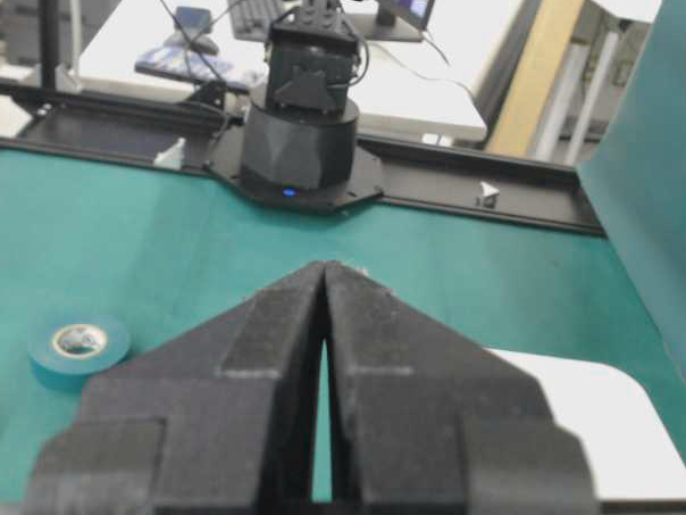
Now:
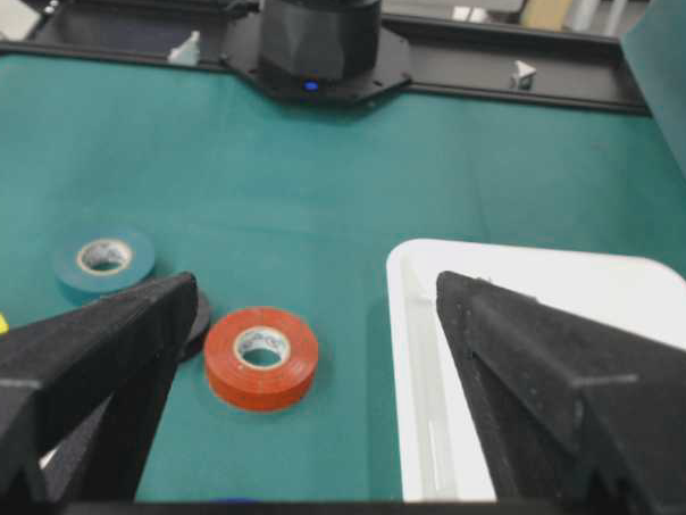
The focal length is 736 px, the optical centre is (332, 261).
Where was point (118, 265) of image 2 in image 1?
[92, 350]
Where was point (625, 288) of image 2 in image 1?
[584, 392]
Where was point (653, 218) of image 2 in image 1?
[610, 330]
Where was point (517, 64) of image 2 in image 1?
[481, 185]
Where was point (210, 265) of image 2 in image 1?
hidden
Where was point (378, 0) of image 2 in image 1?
[355, 119]
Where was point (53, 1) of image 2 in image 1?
[46, 105]
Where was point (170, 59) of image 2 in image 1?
[156, 162]
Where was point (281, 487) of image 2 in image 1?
out of view
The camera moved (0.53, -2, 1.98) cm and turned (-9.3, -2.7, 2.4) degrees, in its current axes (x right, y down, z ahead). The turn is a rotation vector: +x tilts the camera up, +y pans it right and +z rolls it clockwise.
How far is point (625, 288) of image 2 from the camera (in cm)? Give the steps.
In image 1: (584, 392)
Lens distortion: small
Without the rotation = (584, 392) rotated by (9.3, 2.7, -2.4) degrees = (622, 261)
Parallax in y = 261 - 288 = -27 px
Pixels from centre = 261 - 261 = 0 px
Depth = (focal length × move down - pixels from centre × move ahead) / parallax = (736 × (-2) - 0 × 1.98) / (-27) = (-1472 - 0) / (-27) = -1472 / (-27) = 54.5 cm
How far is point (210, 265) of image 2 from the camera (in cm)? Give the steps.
In image 1: hidden, so can't triangulate
Depth ≈ 54.5 cm
